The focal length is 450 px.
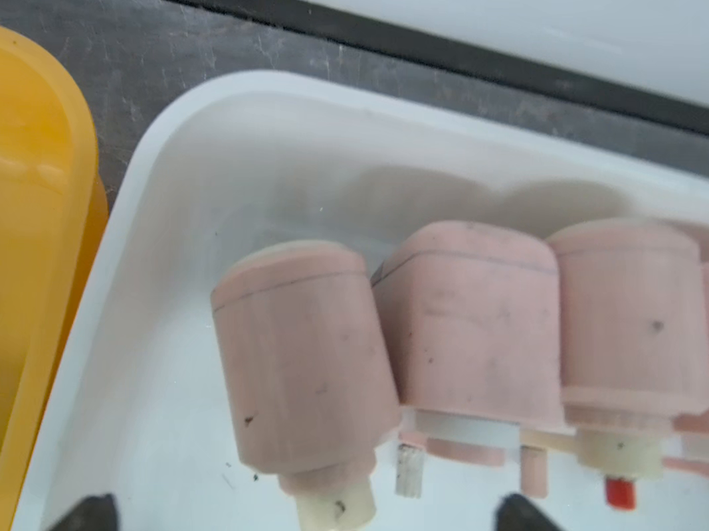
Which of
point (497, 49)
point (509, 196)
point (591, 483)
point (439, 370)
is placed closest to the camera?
point (439, 370)

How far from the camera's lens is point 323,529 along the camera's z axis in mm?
136

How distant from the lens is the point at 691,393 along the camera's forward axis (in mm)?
157

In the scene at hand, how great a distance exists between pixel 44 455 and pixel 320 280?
94 millimetres

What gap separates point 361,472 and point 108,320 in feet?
0.30

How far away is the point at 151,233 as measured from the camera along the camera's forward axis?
153 millimetres

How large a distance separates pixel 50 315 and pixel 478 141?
0.17 meters

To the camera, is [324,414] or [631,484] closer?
[324,414]

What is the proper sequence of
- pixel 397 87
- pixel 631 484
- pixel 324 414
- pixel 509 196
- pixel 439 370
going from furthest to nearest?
pixel 397 87 > pixel 509 196 > pixel 631 484 > pixel 439 370 > pixel 324 414

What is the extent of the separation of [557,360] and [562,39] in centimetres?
23.1

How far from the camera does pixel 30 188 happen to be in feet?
0.65

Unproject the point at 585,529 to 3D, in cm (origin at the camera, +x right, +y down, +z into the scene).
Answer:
(10.9, 11.8, 22.8)

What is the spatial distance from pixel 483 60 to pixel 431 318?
8.75 inches

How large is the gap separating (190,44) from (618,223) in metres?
0.22

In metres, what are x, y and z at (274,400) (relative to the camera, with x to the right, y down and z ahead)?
(-0.024, 0.037, 0.128)

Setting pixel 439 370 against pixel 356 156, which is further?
pixel 356 156

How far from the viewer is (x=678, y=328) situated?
0.524ft

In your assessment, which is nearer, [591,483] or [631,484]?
[631,484]

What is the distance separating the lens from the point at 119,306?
0.463ft

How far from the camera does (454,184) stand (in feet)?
0.68

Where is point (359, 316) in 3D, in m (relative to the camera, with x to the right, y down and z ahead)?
(0.001, 0.014, 0.135)

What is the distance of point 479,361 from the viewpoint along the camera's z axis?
0.494 feet

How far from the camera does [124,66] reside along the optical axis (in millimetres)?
230
